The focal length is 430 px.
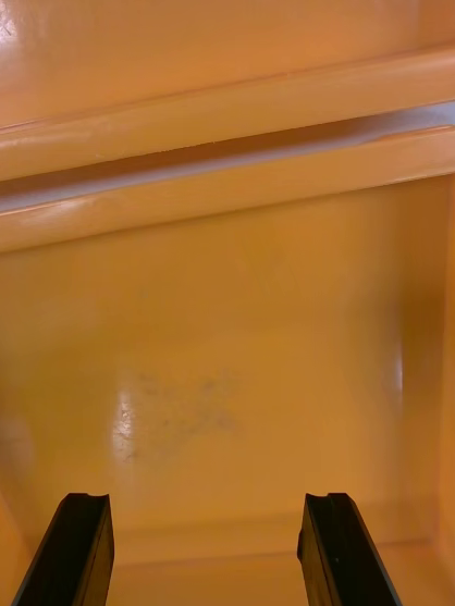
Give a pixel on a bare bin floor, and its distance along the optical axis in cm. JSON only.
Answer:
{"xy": [207, 385], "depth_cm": 25.9}

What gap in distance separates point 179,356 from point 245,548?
0.562 feet

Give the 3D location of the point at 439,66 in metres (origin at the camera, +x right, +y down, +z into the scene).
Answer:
(0.068, -0.075, 0.138)

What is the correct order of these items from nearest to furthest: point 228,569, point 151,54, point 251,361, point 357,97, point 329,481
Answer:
point 357,97 → point 151,54 → point 251,361 → point 329,481 → point 228,569

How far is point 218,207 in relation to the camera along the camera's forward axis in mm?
165

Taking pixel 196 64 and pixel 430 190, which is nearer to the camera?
pixel 196 64

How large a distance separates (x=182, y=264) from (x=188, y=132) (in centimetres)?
9.3

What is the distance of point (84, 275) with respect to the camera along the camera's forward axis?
0.23 metres

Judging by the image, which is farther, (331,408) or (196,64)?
(331,408)

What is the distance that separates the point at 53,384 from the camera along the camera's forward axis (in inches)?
10.18

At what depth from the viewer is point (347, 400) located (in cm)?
26.5

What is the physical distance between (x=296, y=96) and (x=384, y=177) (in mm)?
50

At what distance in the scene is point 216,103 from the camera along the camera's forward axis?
14.1cm

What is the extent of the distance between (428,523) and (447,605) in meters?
0.05

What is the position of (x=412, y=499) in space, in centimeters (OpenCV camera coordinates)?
(12.6, 13.5, 30.0)

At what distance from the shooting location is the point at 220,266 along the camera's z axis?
8.99 inches

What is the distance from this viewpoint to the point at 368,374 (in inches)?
10.13

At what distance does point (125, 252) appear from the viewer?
0.738 ft
